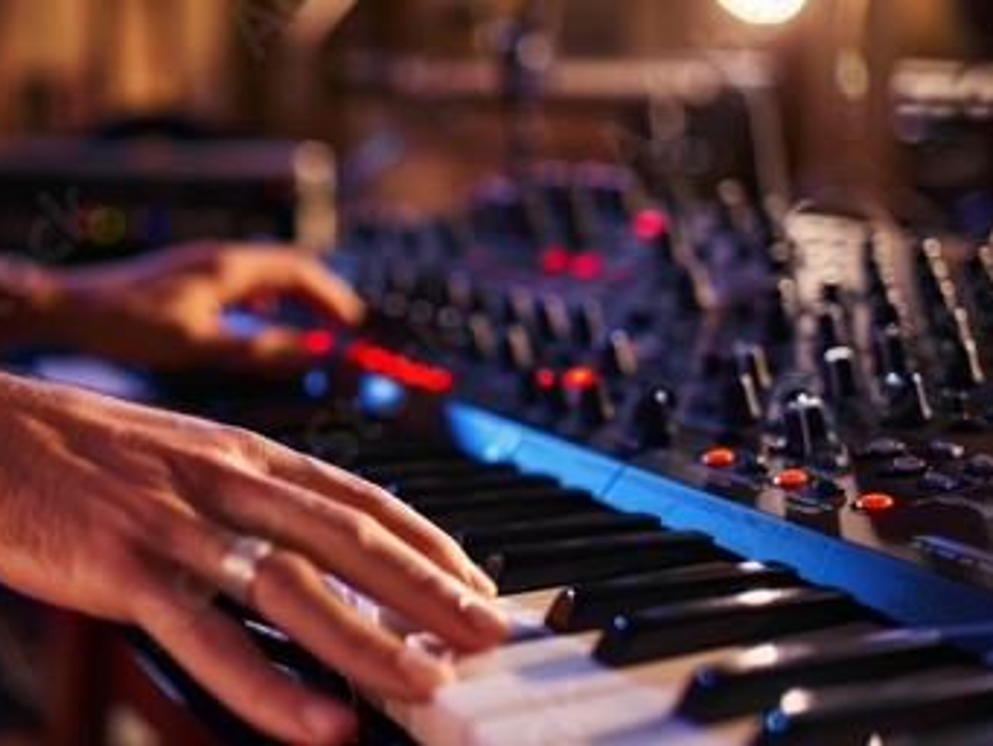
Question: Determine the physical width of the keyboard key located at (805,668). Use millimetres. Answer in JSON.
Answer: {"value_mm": 13}

